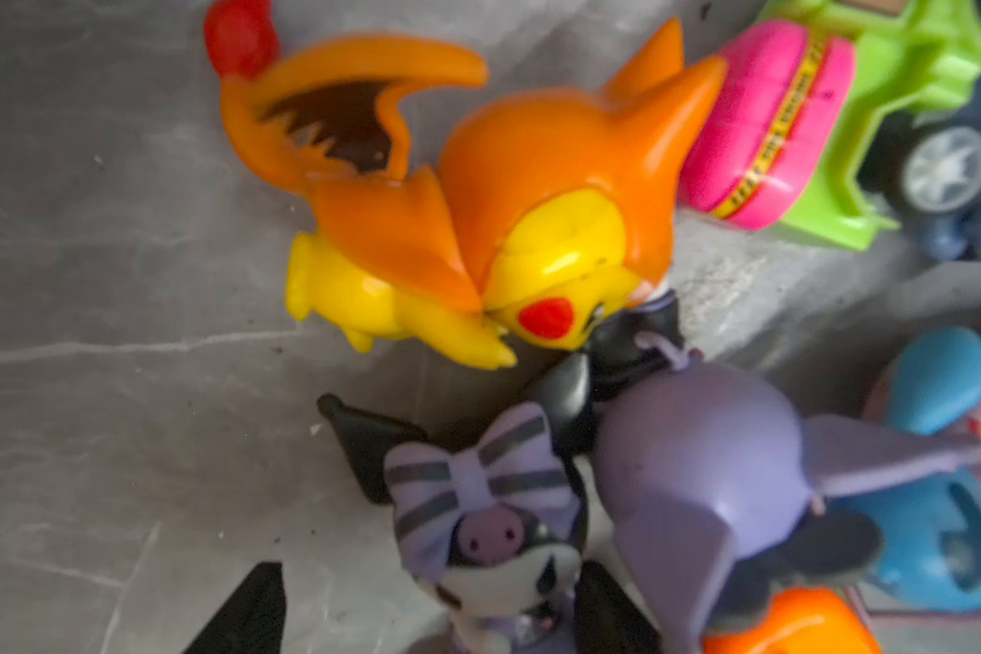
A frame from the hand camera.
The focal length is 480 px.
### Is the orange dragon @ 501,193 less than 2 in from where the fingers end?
no

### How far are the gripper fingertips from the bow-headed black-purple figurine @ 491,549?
The gap is 2.4 cm.

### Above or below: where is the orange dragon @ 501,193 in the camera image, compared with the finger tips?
In the camera image, the orange dragon @ 501,193 is above the finger tips.

